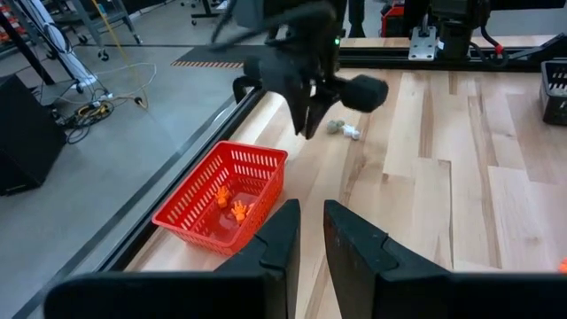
Relative to the camera, the surface at (267, 192) sits at a depth of 0.3 meters.
The z-distance from the camera to the basket @ (232, 203) is 0.4 meters.
Of the surface at (168, 43) and the surface at (327, 200), nearest the camera position is the surface at (327, 200).
From the viewpoint of this photo, the surface at (19, 209) is 1.8 meters away.
As for the surface at (92, 30) and the surface at (86, 221), the farther away is the surface at (92, 30).
Measured from the camera, the surface at (188, 24) is 4.2 meters away.
The distance of the surface at (188, 24) from the basket @ (232, 203) is about 4.6 meters.
